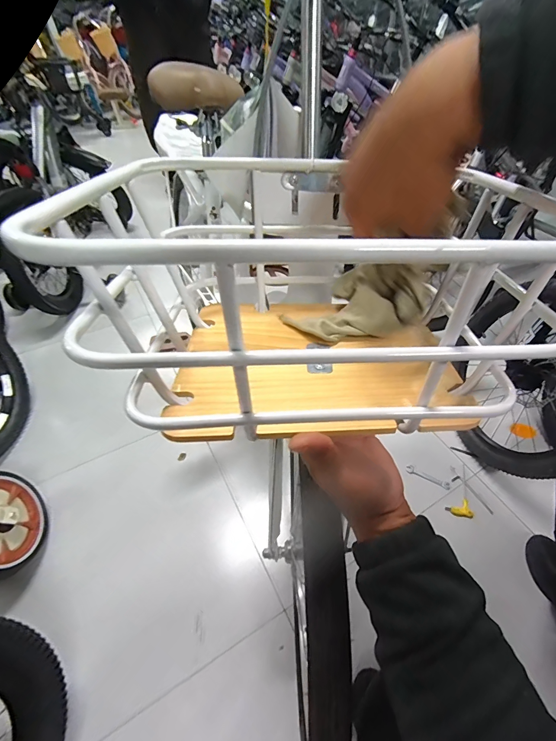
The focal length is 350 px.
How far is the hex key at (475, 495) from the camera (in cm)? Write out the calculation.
Edge pixels: (457, 476), (493, 514)
Real span ≈ 14.3 cm
Apparent span = √((493 − 457)² + (514 − 476)²) = 52 px
Depth = focal length × real span ÷ apparent span = 350 × 14.3 ÷ 52 = 96.2 cm
